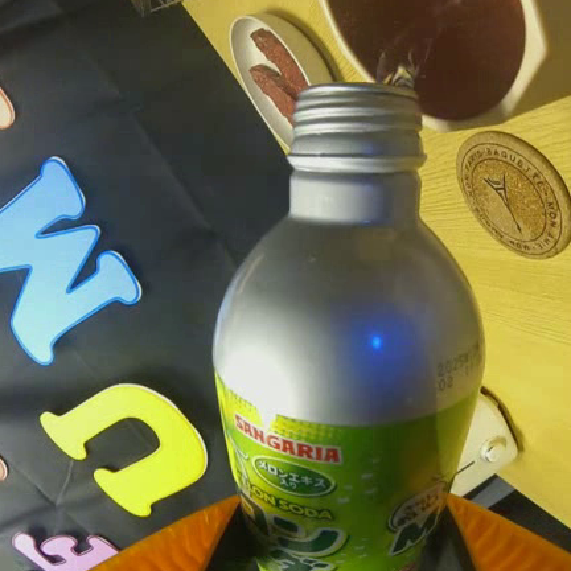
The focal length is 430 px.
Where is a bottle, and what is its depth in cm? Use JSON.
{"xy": [350, 328], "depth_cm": 7.8}
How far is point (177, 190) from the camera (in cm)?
65.5
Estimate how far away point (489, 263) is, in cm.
32.2
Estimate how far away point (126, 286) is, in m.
0.685
